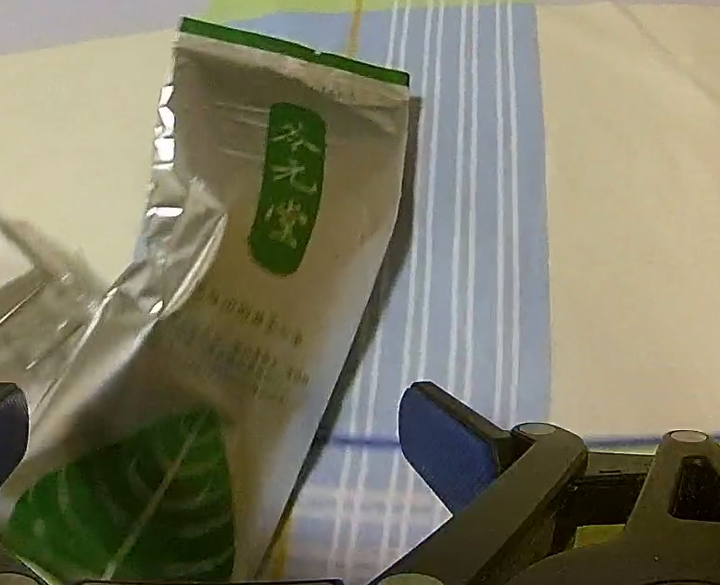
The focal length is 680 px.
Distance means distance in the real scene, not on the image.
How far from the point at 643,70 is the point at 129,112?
8.28 inches

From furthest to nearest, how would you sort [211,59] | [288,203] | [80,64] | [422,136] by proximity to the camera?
[80,64]
[422,136]
[211,59]
[288,203]

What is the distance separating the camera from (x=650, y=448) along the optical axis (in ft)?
0.631

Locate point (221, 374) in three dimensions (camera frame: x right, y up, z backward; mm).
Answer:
(-35, -21, -177)

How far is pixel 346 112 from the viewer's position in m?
0.216

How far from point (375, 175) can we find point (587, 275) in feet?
0.249

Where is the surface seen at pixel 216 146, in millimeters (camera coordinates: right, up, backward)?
(-41, 42, -193)

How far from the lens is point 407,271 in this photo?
226mm

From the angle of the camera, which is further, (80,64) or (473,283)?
(80,64)

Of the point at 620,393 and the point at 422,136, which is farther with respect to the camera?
the point at 422,136

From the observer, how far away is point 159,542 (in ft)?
0.574

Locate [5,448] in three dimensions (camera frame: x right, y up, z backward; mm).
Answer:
(-61, -29, -109)

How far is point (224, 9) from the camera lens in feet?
0.942

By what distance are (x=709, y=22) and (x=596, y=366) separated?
15.6 centimetres

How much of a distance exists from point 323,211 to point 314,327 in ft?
0.107

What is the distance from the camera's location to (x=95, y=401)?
165 mm

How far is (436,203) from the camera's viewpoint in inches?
9.21

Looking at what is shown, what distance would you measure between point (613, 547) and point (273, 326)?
0.128 m

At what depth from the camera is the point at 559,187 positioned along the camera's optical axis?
0.230 meters

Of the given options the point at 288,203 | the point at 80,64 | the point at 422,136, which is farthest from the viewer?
the point at 80,64

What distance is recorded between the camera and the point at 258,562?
190 millimetres

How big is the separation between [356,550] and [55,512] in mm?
86
